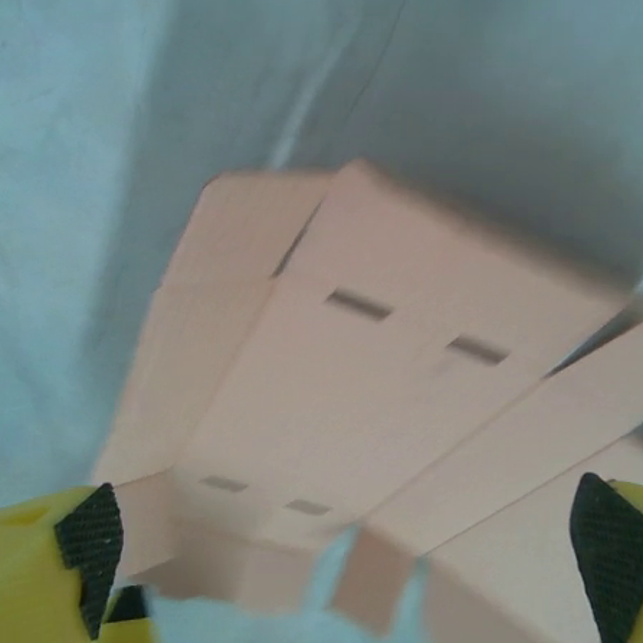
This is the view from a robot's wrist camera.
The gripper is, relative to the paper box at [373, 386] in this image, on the left.
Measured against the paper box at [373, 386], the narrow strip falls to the right in the image.
